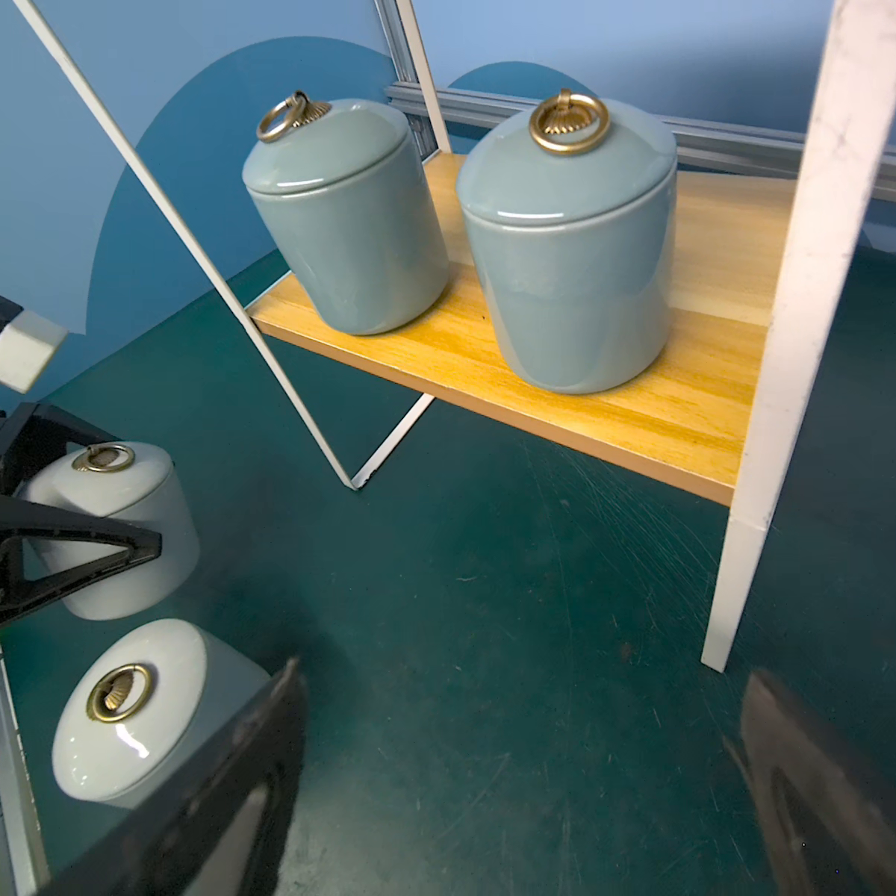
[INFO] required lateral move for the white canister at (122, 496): left
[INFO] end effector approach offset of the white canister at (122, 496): 6.4 in
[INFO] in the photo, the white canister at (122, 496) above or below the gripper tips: above
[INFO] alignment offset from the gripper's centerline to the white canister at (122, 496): left by 8.4 in / down by 2.7 in
